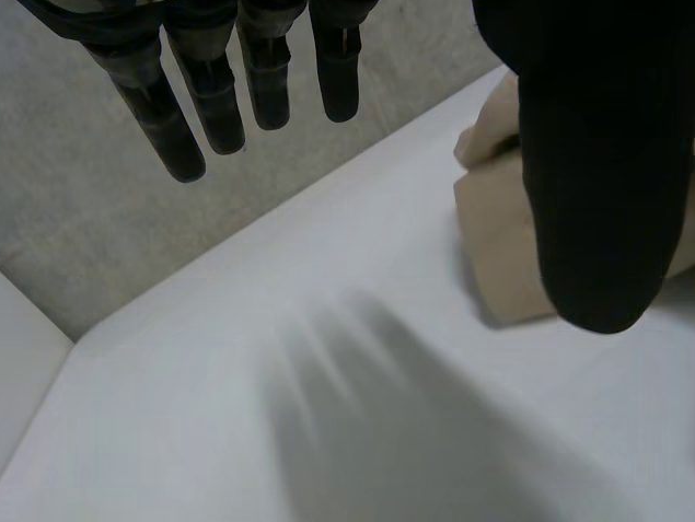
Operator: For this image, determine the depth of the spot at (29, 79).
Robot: 51.9 centimeters.
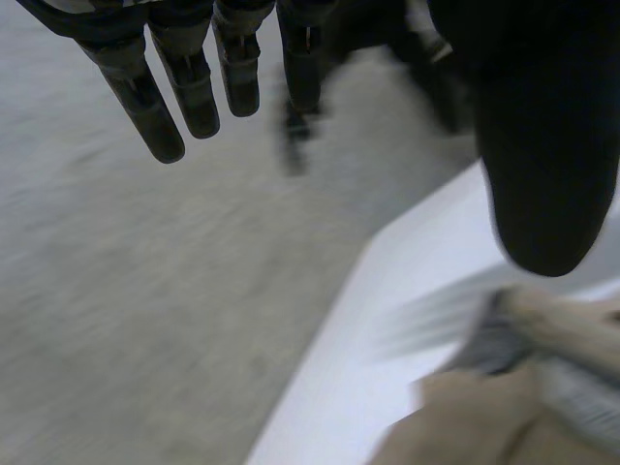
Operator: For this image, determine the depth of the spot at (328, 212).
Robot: 93.7 centimeters.
